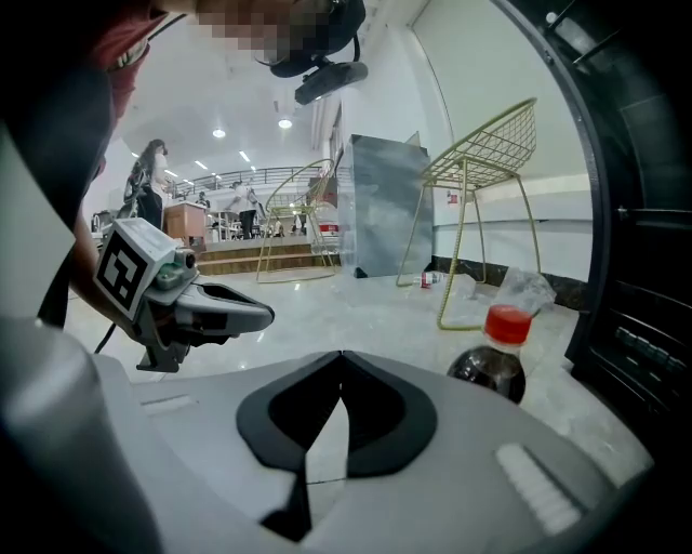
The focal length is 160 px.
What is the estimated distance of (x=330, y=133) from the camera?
5.18 metres

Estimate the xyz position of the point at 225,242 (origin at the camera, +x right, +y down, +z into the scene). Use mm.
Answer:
(-1402, -329, 1665)

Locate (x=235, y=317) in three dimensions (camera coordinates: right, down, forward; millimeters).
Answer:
(-111, 47, 145)

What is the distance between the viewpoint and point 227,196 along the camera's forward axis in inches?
207.84

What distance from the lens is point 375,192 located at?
844mm

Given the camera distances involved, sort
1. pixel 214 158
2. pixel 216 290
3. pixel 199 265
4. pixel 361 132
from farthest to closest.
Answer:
pixel 214 158, pixel 361 132, pixel 199 265, pixel 216 290

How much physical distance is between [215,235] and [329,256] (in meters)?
3.32

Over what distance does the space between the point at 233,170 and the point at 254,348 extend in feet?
24.97

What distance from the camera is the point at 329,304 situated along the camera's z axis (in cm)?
54.7

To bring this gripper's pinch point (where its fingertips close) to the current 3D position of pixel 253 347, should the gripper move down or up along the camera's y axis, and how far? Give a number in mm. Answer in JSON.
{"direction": "down", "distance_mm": 108}

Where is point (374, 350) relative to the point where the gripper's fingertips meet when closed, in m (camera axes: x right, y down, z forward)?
(0.064, 0.099, 0.188)

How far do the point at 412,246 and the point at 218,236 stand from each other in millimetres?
3698

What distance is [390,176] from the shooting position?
84.4 cm

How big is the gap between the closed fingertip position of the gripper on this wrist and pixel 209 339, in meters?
0.15

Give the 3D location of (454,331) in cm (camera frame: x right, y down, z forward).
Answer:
(25.2, 14.0, 32.3)

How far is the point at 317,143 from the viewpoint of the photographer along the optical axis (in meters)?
5.71

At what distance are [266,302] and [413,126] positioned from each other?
1504mm

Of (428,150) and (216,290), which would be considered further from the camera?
(428,150)

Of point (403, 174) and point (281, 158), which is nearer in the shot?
point (403, 174)

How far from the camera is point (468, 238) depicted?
2.449 ft

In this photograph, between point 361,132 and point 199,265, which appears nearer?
point 199,265

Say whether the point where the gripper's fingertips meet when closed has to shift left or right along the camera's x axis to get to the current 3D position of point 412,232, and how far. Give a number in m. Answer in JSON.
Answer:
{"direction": "right", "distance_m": 0.286}

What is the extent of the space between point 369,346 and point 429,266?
0.87 m

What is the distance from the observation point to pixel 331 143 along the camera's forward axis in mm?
5330

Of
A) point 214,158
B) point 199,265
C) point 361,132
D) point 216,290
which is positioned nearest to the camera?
point 216,290

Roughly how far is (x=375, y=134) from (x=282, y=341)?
214.4 centimetres

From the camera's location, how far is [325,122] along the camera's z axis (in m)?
4.68
